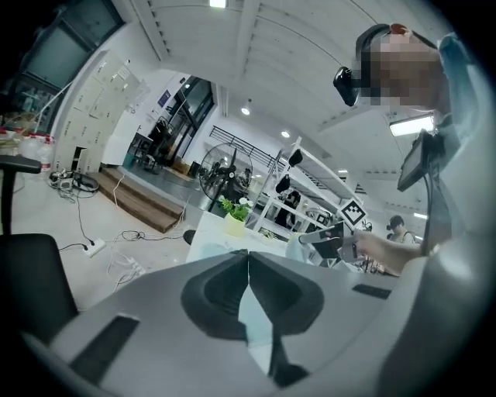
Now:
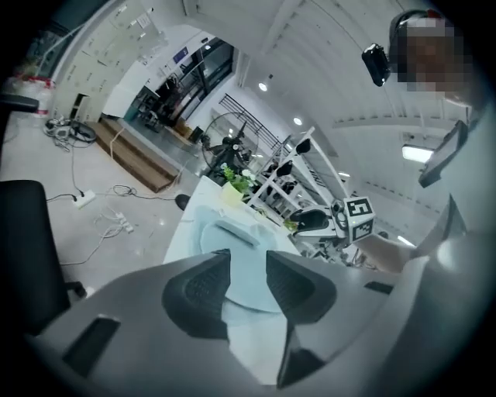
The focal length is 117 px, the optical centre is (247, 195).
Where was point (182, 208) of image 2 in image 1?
[190, 245]
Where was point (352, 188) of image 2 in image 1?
[354, 181]
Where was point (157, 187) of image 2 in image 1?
[164, 227]
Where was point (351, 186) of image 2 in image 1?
[353, 180]
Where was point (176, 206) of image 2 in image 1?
[185, 243]
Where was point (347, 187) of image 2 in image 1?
[349, 183]
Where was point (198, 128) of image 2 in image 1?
[194, 163]
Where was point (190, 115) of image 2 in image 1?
[185, 153]
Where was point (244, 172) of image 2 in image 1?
[241, 200]
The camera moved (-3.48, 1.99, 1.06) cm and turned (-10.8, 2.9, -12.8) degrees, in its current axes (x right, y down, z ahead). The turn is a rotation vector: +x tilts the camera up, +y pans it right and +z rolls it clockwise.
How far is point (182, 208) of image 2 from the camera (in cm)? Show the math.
Match in image 1: (190, 245)
Lens distortion: too large to triangulate
Estimated depth ≈ 145.5 cm
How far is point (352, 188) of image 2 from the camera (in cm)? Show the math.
Match in image 1: (354, 181)
Lens distortion: too large to triangulate
Estimated depth ≈ 246.5 cm
